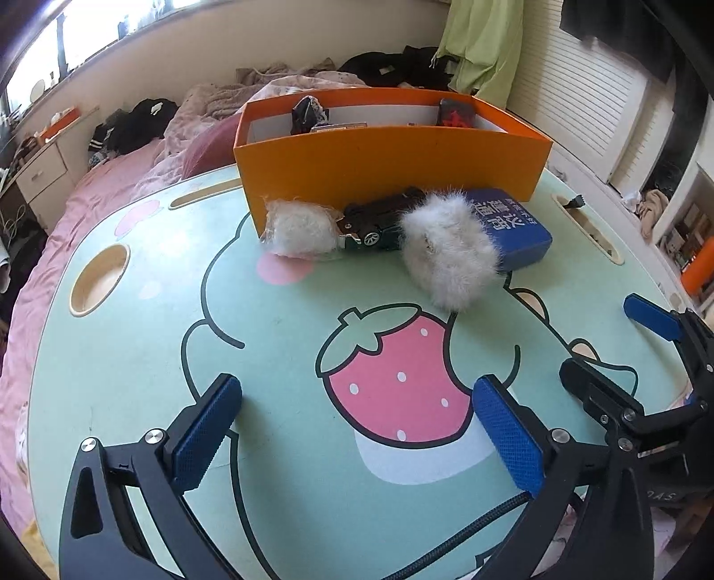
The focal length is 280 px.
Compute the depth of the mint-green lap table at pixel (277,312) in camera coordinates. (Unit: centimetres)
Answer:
13.8 centimetres
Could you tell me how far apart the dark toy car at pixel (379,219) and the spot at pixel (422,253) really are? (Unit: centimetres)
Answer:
3.3 centimetres
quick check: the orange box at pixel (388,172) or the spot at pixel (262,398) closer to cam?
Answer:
the spot at pixel (262,398)
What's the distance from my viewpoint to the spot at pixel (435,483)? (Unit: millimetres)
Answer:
89 millimetres
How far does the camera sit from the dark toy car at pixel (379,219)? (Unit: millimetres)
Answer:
147 millimetres
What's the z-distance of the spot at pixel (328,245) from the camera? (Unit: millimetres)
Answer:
145 millimetres
